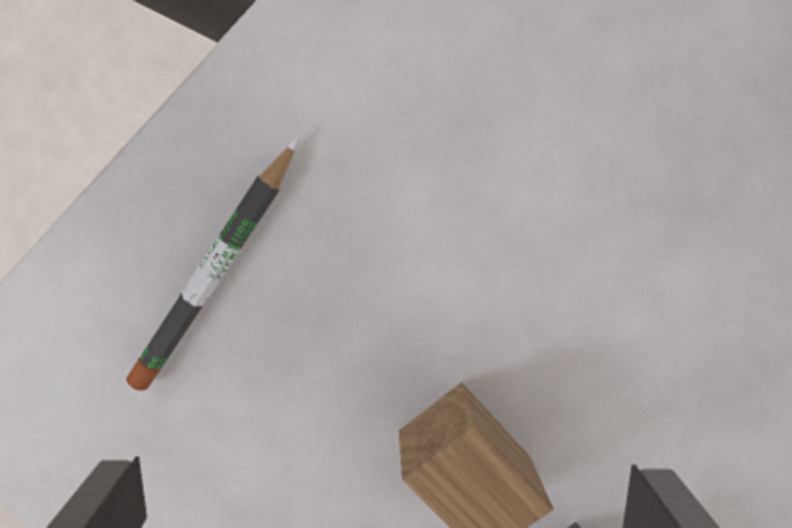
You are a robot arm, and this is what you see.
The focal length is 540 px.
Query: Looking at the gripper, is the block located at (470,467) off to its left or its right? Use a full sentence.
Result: The block located at (470,467) lies to the gripper's right.
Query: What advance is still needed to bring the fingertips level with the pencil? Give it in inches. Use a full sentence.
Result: Counting only the direction the gripper points, the pencil is ahead of the jaw tips by 4.9 inches.
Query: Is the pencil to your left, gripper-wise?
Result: yep
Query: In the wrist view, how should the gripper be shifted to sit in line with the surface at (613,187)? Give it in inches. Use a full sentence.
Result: You point straight at the surface at (613,187) after moving 3.7 inches to the right and 1.6 inches up.
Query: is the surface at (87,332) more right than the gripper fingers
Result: nope
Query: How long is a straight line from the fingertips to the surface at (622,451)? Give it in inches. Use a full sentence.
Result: The gap from the gripper tips to the surface at (622,451) is around 7.6 inches.
